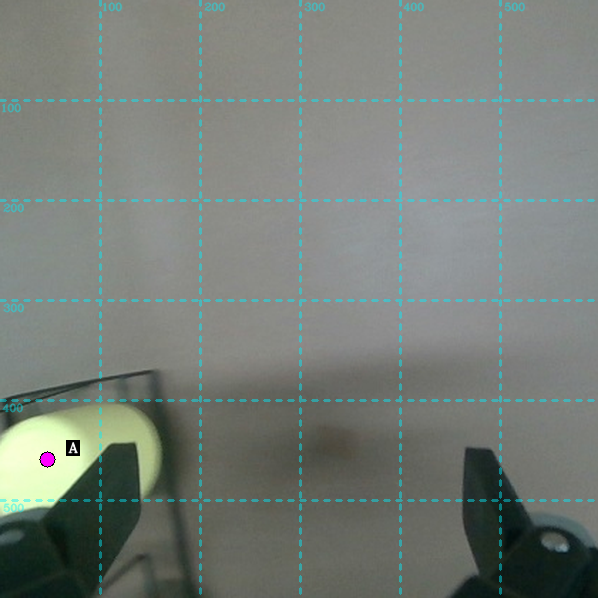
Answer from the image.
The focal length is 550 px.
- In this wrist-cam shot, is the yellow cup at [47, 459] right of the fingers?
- No
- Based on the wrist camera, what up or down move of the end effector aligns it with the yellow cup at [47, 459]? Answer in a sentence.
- Go 6.8 cm down.
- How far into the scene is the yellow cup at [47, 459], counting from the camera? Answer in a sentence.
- The yellow cup at [47, 459] sits about 30.4 cm away.
